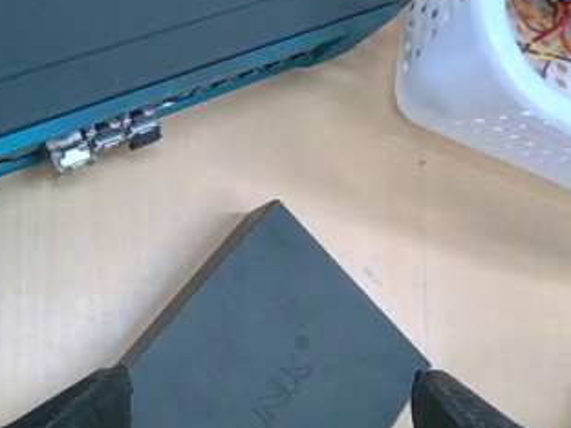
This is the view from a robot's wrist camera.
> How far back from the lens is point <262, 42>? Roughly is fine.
27 centimeters
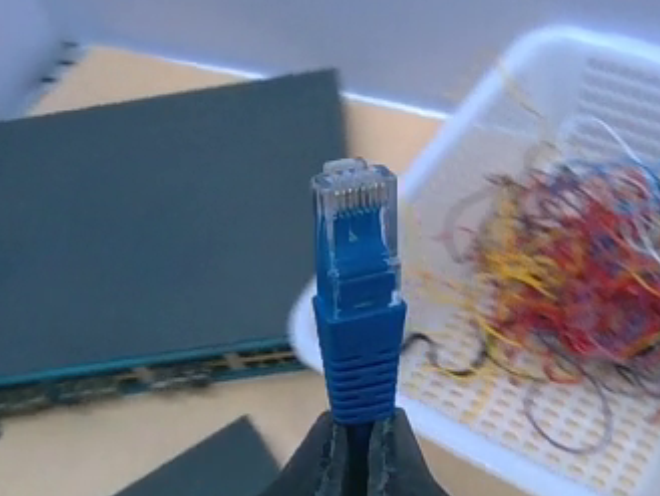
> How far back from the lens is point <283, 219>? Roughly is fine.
61 centimeters
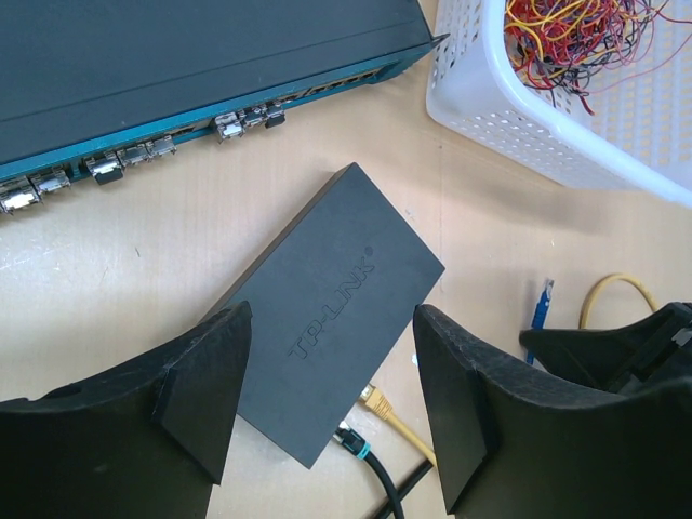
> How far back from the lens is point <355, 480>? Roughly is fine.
28 centimeters
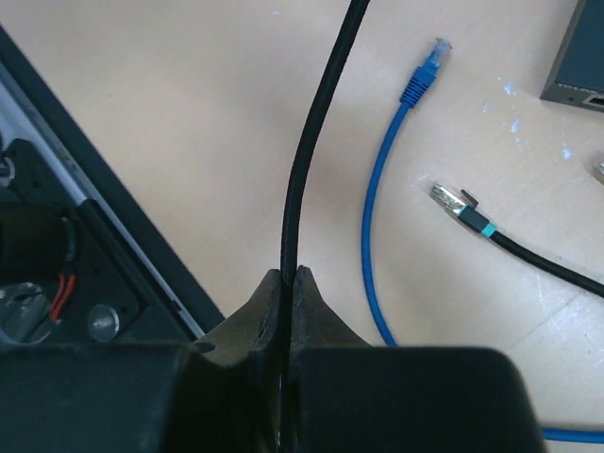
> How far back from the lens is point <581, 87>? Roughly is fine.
19 centimeters
